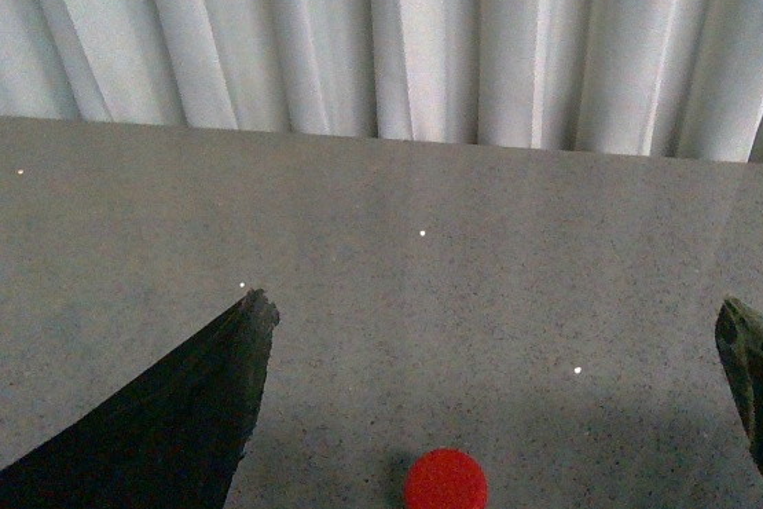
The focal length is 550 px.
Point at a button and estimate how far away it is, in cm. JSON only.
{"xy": [447, 483], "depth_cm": 24.7}
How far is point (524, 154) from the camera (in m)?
0.696
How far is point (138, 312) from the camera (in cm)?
44.7
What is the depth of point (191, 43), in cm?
67.7
